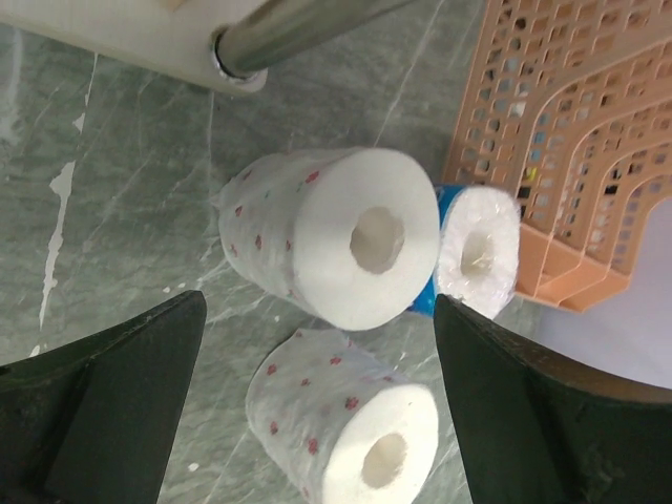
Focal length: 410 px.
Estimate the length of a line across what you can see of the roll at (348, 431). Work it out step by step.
Physical size: about 15.1 cm
Edges: (257, 373), (425, 481)
Apparent size = sqrt((425 - 257)^2 + (481 - 373)^2) = 200 px
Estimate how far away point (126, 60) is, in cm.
20.4
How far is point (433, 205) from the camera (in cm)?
26.1
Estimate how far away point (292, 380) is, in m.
0.305
